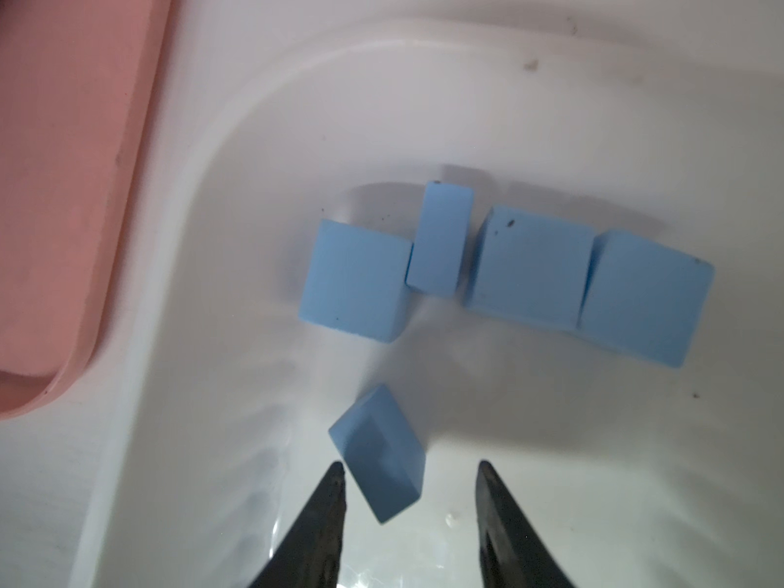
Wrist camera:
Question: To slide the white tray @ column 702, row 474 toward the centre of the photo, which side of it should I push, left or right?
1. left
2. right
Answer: 2. right

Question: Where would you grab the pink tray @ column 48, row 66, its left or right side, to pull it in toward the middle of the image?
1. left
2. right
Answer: 2. right

